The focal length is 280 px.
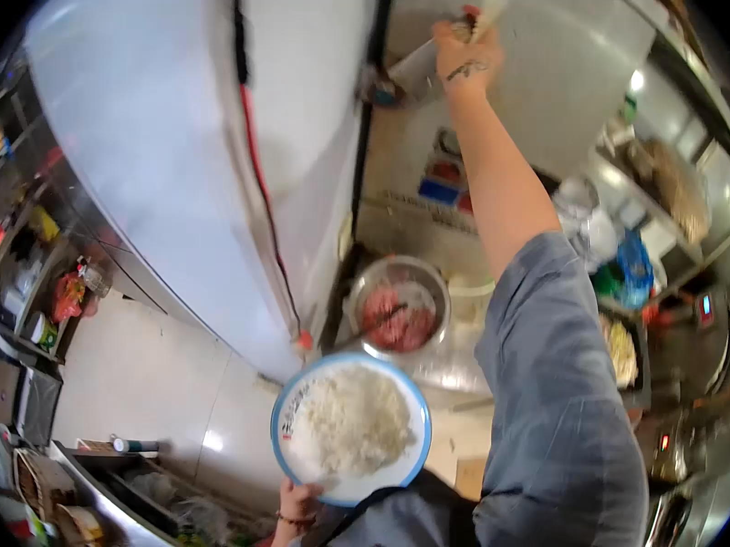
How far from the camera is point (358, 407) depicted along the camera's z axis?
1.210ft

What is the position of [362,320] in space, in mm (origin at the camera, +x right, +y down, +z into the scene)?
(-5, 116, 697)

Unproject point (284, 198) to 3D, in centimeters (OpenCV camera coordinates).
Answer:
(-7.4, -7.0, 24.7)

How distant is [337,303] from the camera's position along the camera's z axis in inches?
33.96

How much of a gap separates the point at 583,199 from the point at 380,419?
2.576 ft

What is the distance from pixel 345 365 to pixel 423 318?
0.308 m

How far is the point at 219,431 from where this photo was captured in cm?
128.1

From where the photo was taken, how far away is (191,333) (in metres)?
1.488

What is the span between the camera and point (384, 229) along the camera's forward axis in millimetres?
690

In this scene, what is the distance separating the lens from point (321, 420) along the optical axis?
37.4 cm

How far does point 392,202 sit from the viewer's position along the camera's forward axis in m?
0.595

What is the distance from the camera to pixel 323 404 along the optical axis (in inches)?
15.64

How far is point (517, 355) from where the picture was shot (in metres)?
0.185

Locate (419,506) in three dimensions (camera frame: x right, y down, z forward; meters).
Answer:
(0.056, 0.236, 0.210)
